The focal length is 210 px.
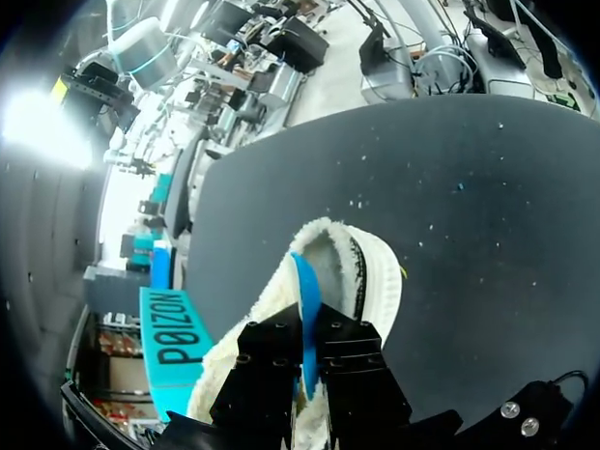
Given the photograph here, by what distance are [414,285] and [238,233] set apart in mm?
269

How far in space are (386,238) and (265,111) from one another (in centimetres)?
218.8

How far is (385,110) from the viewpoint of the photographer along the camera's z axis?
0.16 meters

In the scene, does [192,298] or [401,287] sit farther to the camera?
[192,298]

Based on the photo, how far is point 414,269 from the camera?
12.1 centimetres

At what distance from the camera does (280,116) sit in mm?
1672

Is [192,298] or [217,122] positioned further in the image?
[217,122]

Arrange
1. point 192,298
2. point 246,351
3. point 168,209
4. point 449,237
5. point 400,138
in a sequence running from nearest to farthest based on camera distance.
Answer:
1. point 246,351
2. point 449,237
3. point 400,138
4. point 192,298
5. point 168,209

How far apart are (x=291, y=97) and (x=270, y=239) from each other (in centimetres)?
181.1

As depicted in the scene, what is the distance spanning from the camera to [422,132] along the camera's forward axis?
13.0 centimetres

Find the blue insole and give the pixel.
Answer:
[304, 289]

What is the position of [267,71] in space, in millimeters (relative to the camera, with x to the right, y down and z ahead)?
(-325, -1449, 1516)

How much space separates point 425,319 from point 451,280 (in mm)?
31

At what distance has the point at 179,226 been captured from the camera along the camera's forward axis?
106.3cm

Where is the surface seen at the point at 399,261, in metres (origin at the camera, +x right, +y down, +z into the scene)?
(0.070, 0.025, 0.131)

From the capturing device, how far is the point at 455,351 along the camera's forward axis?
8.4 cm

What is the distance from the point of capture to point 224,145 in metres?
2.80

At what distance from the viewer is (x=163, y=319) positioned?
35.8cm
